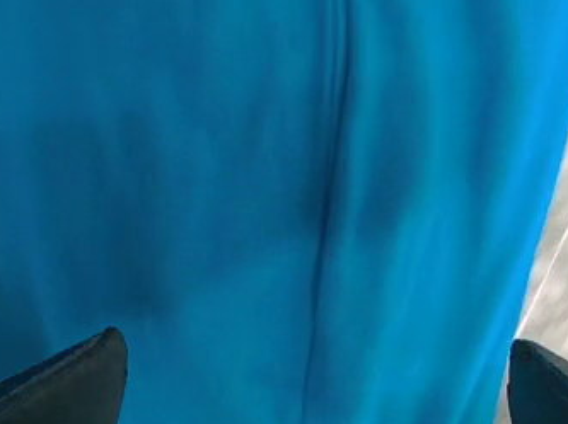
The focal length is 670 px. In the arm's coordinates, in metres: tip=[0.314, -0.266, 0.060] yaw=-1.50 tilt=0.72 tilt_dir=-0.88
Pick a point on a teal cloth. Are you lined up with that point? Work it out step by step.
Teal cloth: at (227, 109)
Spot straight below the gripper: (225, 274)
Gap right in the picture ≈ 0.003 m
Gap up in the picture ≈ 0.045 m
Picture right, in the arm's axes = (cos(yaw), sin(yaw)) = (cos(-1.50), sin(-1.50)) = (0.071, -0.997)
Picture up, in the arm's axes = (-sin(yaw), cos(yaw)) = (0.997, 0.071)
Move = gap right * picture right + gap up * picture up = 0.003 * (0.071, -0.997) + 0.045 * (0.997, 0.071) = (0.045, 0.000) m
Goal = tip + move = (0.314, -0.266) + (0.045, 0.000) = (0.359, -0.266) m
Distance to move = sqrt(0.045^2 + 0.000^2) = 0.045 m
Lined up (within 0.02 m)? 0.045 >= 0.02, so no
